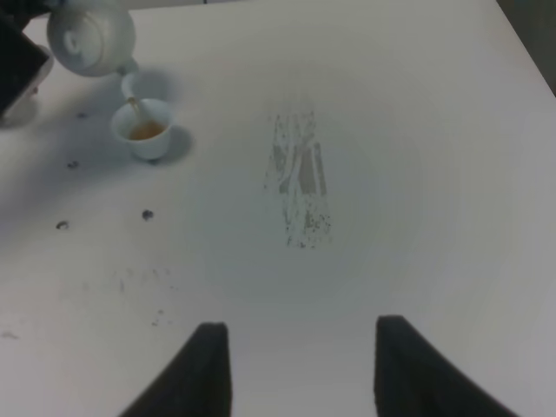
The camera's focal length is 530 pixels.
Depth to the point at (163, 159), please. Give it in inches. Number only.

20.5

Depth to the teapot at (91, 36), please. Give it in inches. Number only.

17.9

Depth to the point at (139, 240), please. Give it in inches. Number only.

18.1

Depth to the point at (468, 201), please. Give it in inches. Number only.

18.6

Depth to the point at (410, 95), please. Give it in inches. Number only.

22.3

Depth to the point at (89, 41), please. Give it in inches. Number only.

18.0

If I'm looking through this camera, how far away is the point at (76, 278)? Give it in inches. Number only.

17.2

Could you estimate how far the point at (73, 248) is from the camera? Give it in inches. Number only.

18.0

